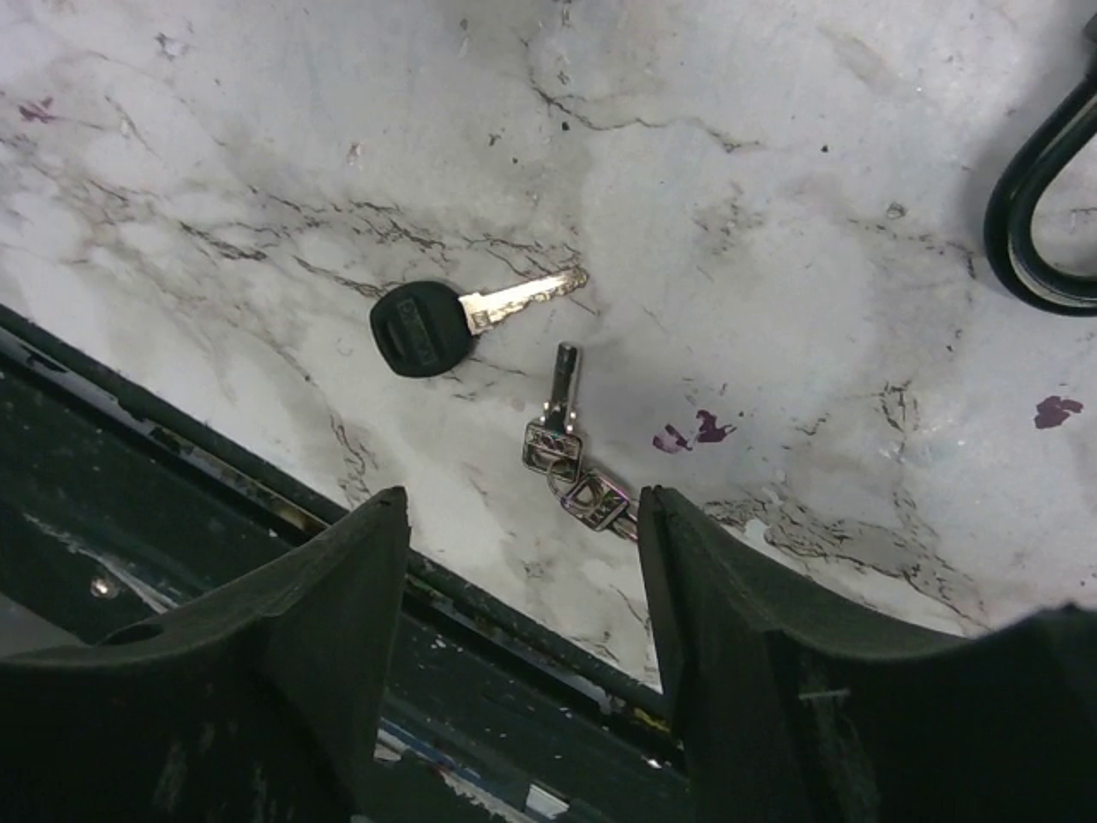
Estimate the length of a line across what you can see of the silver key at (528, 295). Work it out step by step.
True size ≈ 3.5 cm
Edge pixels: (467, 316), (587, 276)
Size in pixels = √((587 − 467)² + (316 − 276)²) = 126 px
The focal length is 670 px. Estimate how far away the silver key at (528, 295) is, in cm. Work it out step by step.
Distance from the camera = focal length × true size / size in pixels = 670 × 3.5 / 126 = 18.6 cm
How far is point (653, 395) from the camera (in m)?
0.18
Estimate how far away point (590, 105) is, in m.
0.16
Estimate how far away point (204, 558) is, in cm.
26.6
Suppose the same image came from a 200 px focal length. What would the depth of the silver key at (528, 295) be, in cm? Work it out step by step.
Distance from the camera = focal length × true size / size in pixels = 200 × 3.5 / 126 = 5.6 cm
